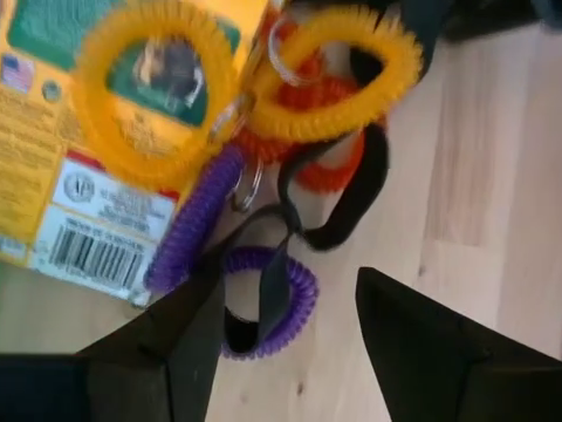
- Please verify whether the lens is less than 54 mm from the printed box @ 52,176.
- nope
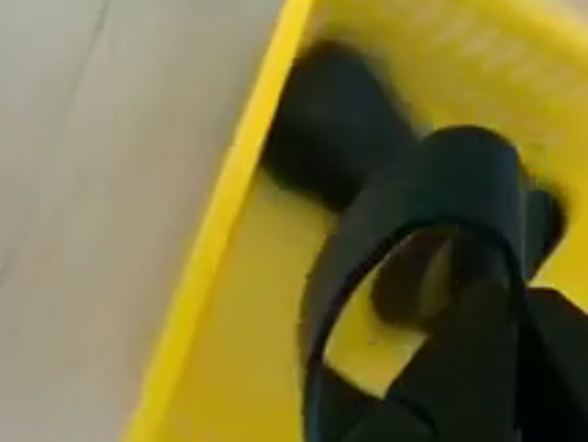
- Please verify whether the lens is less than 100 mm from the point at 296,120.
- nope
